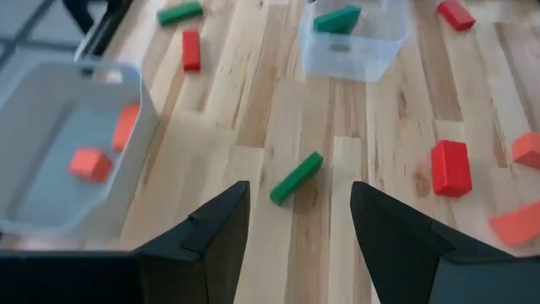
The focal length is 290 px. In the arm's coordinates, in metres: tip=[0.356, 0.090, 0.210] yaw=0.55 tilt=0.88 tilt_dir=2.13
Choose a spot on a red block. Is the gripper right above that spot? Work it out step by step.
Red block: at (449, 155)
Spot straight below the gripper: (292, 271)
Gap right in the image ~ 0.184 m
Gap up in the image ~ 0.121 m
Image right, in the arm's axes = (cos(yaw), sin(yaw)) = (cos(0.55), sin(0.55)) = (0.853, 0.523)
Image up, in the arm's axes = (-sin(yaw), cos(yaw)) = (-0.523, 0.853)
Move = gap right * image right + gap up * image up = 0.184 * (0.853, 0.523) + 0.121 * (-0.523, 0.853) = (0.094, 0.199) m
New position = tip + move = (0.356, 0.090) + (0.094, 0.199) = (0.450, 0.289) m
Length of the move = sqrt(0.094**2 + 0.199**2) = 0.220 m
Lined up (within 0.02 m)? 0.220 >= 0.02, so no
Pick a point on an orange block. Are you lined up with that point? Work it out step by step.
Orange block: at (91, 164)
Spot straight below the gripper: (292, 271)
Gap right in the image ~ -0.226 m
Gap up in the image ~ 0.107 m
Image right, in the arm's axes = (cos(yaw), sin(yaw)) = (cos(0.55), sin(0.55)) = (0.853, 0.523)
Image up, in the arm's axes = (-sin(yaw), cos(yaw)) = (-0.523, 0.853)
Move = gap right * image right + gap up * image up = -0.226 * (0.853, 0.523) + 0.107 * (-0.523, 0.853) = (-0.249, -0.027) m
New position = tip + move = (0.356, 0.090) + (-0.249, -0.027) = (0.107, 0.063) m
Length of the move = sqrt((-0.249)**2 + (-0.027)**2) = 0.250 m
Lined up (within 0.02 m)? 0.250 >= 0.02, so no
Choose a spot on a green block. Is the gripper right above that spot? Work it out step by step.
Green block: at (309, 165)
Spot straight below the gripper: (292, 271)
Gap right in the image ~ 0.022 m
Gap up in the image ~ 0.109 m
Image right, in the arm's axes = (cos(yaw), sin(yaw)) = (cos(0.55), sin(0.55)) = (0.853, 0.523)
Image up, in the arm's axes = (-sin(yaw), cos(yaw)) = (-0.523, 0.853)
Move = gap right * image right + gap up * image up = 0.022 * (0.853, 0.523) + 0.109 * (-0.523, 0.853) = (-0.038, 0.104) m
New position = tip + move = (0.356, 0.090) + (-0.038, 0.104) = (0.318, 0.194) m
Length of the move = sqrt((-0.038)**2 + 0.104**2) = 0.111 m
Lined up (within 0.02 m)? 0.111 >= 0.02, so no
